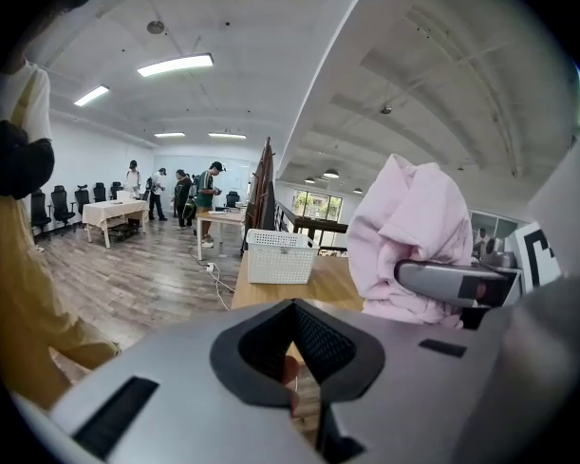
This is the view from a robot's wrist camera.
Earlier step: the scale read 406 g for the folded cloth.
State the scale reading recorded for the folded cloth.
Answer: The scale read 406 g for the folded cloth.
Tell me the distance from the viewpoint to the white basket at 281,256. Tell me briefly.
Answer: Roughly 0.63 m.
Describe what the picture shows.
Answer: A wide-angle view from a gripper shows a white basket on a wooden table, a pink cloth held at a grey gripper on the right, and several people standing in a large room with tables and chairs.
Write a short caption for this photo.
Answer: Gripper holding pink cloth indoors
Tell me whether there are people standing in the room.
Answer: Yes, several people are standing in the room.
